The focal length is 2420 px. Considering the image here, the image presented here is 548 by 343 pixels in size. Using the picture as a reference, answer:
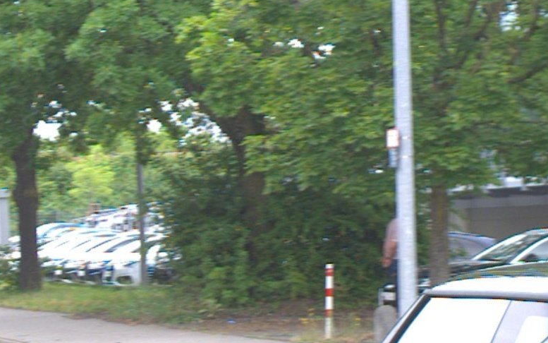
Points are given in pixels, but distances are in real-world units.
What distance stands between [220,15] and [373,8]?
18.6ft

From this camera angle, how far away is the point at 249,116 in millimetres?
32723

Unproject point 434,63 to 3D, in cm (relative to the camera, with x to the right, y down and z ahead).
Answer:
(178, -119, 2714)

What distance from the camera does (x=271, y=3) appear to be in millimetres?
27372

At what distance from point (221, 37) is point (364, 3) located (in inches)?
111

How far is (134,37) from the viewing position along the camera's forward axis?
35.9m

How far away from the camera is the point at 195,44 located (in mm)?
33960

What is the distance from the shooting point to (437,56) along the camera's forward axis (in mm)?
27230

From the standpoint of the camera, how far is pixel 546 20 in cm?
3179

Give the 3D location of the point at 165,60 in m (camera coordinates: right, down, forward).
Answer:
(-1.50, -1.53, 33.51)

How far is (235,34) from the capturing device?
30.5 m

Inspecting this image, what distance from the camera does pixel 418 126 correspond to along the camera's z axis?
88.3 feet

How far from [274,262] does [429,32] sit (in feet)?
42.6

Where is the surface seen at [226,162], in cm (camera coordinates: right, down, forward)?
(-73, -14, 3755)

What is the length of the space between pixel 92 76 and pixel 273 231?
4.01 metres

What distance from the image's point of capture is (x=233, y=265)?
37080mm
